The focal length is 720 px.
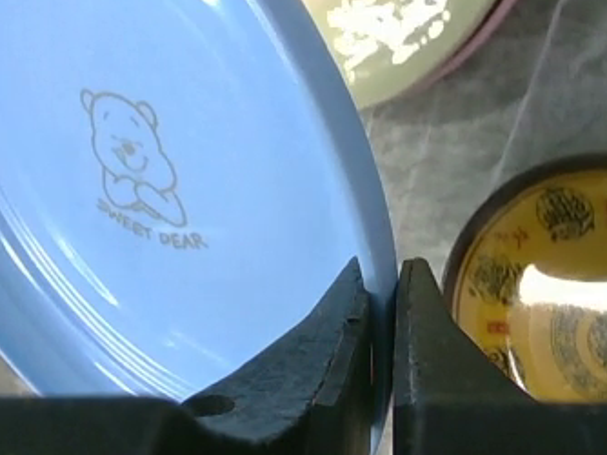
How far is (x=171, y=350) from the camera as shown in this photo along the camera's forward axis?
9.00 inches

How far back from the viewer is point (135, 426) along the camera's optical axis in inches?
1.39

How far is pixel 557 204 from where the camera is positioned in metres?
0.27

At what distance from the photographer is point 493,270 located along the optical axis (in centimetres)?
29.1

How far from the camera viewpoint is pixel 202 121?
16.9 centimetres

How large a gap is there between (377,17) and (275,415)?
0.800 ft

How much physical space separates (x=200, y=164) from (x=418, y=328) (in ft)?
0.30

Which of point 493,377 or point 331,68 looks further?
point 331,68

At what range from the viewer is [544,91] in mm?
280

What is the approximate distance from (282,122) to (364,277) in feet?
0.14

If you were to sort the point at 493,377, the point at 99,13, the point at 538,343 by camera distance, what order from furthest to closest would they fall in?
the point at 538,343 → the point at 99,13 → the point at 493,377

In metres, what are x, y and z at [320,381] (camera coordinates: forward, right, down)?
(0.085, 0.002, 0.018)

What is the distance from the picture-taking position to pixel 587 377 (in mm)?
273

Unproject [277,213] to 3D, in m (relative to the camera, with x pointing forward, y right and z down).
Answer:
(0.166, -0.006, -0.003)

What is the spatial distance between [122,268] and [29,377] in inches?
2.20

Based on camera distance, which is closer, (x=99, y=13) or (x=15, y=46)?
(x=99, y=13)

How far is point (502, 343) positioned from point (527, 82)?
0.11m

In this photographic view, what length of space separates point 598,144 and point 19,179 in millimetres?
207

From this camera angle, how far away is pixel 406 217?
341mm

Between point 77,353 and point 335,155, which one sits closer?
point 335,155

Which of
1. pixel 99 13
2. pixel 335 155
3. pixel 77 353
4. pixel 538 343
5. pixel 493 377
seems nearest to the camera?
pixel 493 377

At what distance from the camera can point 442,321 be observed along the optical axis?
0.10 m

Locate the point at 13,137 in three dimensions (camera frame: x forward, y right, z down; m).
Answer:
(0.229, -0.086, -0.028)
